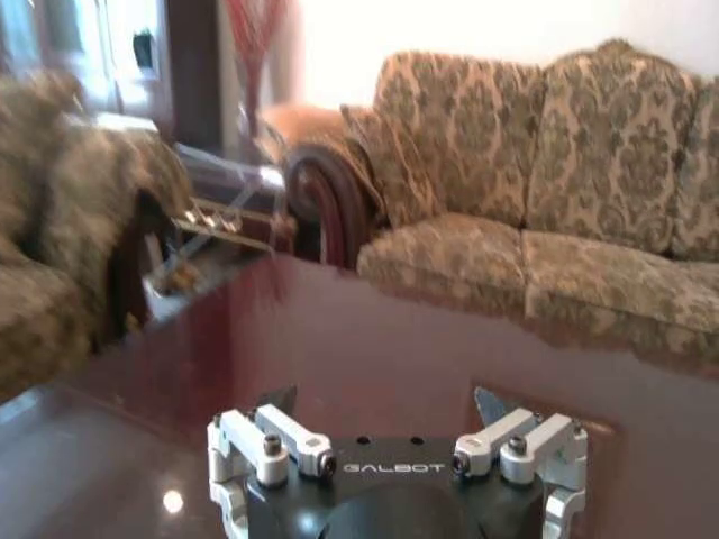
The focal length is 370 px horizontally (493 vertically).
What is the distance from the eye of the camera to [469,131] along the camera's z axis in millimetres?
1589

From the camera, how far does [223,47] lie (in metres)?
2.273

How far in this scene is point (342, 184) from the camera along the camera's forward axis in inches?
48.50

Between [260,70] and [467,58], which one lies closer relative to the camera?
[467,58]

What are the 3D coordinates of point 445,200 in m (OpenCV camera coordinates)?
(0.359, -0.242, 1.627)

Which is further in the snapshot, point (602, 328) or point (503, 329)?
point (602, 328)

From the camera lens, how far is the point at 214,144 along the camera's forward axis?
232.8 cm

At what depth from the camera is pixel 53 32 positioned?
7.303ft

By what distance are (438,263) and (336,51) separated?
1.334m

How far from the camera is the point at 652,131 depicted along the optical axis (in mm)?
1395

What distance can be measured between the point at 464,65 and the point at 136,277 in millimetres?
1400

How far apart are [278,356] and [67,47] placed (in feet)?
8.576

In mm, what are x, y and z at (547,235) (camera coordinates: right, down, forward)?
(724, -112, 1445)

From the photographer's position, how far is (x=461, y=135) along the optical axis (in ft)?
5.244

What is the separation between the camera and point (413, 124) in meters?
1.653

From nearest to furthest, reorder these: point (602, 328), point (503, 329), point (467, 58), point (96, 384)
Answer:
point (96, 384)
point (503, 329)
point (602, 328)
point (467, 58)

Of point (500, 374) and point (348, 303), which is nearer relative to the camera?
point (500, 374)

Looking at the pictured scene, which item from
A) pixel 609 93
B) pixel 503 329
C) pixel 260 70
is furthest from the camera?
pixel 260 70

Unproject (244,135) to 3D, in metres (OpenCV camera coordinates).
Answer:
(-0.692, -0.595, 2.103)

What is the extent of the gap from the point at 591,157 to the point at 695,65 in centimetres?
57.9

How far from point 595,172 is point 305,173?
114.4 cm

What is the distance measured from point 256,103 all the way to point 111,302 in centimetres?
141.3

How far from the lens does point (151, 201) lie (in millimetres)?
940
